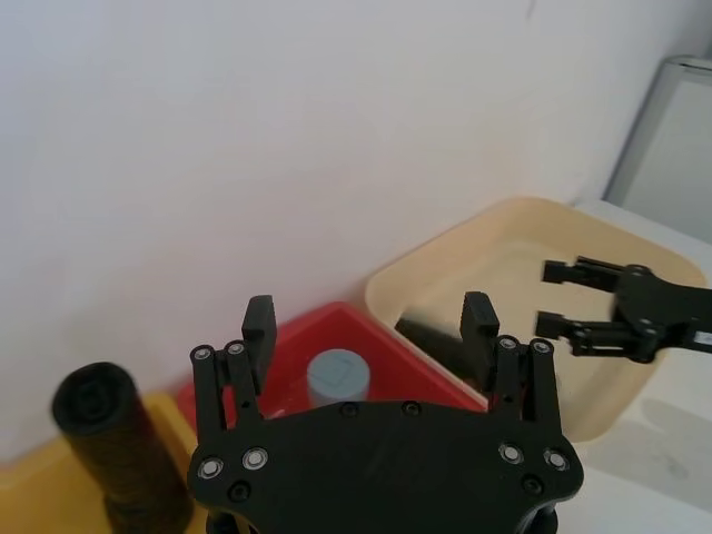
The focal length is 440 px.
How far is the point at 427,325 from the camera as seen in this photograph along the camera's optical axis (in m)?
0.522

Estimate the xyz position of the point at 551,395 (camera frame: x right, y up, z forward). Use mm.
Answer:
(60, -39, 134)

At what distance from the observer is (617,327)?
28.4cm

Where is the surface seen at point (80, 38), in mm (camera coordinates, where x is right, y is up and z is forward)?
(-131, 110, 207)

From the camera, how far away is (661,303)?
29.4cm

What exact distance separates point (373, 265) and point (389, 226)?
0.046 meters

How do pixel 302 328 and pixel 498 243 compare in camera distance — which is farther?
pixel 498 243

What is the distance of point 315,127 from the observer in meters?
0.335

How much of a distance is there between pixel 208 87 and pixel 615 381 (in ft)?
1.568

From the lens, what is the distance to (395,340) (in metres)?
0.404

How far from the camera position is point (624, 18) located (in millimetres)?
576

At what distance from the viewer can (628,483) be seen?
38.5cm

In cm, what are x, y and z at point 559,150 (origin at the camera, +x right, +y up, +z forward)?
(30.6, 17.5, 65.2)

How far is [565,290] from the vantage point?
1.938 ft

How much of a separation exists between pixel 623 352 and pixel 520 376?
0.617ft

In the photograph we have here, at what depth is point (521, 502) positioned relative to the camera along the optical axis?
9.3 cm

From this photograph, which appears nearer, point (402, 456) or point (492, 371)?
point (402, 456)

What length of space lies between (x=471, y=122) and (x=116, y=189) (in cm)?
36.4

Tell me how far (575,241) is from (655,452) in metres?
0.300

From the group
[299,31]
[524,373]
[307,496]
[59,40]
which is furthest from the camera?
[299,31]

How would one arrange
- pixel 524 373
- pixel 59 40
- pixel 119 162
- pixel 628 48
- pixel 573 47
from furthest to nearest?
pixel 628 48
pixel 573 47
pixel 119 162
pixel 59 40
pixel 524 373

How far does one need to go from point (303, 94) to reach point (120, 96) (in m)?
0.124

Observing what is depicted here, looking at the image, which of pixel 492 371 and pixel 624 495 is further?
pixel 624 495
